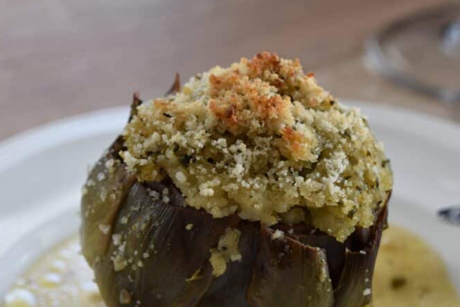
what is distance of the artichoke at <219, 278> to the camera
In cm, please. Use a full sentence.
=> The range from the camera to the artichoke at <219, 278> is 35.2cm.
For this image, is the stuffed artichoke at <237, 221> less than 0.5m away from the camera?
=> yes
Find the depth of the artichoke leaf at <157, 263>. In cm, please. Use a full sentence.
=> The distance from the camera to the artichoke leaf at <157, 263> is 35.5cm.
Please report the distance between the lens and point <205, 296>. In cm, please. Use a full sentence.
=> From where the picture was taken, point <205, 296> is about 35.4cm away.
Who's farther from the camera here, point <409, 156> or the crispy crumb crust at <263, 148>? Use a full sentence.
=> Checking point <409, 156> against the crispy crumb crust at <263, 148>, the farther from the camera turns out to be point <409, 156>.
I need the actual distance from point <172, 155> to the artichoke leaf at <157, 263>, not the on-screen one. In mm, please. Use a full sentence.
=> The artichoke leaf at <157, 263> lies at a distance from point <172, 155> of about 30mm.
